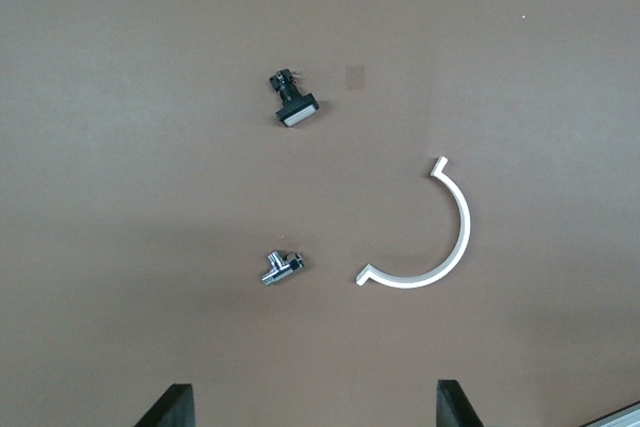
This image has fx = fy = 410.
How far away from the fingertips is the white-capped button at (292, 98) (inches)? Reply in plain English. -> The fingertips are 16.3 inches from the white-capped button at (292, 98).
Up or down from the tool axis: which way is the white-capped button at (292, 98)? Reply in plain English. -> For pointing at the white-capped button at (292, 98), the required vertical shift in the gripper frame is up.
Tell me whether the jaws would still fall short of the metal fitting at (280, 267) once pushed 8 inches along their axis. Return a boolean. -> True
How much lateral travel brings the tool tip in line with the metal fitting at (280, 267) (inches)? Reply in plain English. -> Roughly 2.9 inches left for the metal fitting at (280, 267).
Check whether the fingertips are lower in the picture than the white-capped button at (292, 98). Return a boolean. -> True.
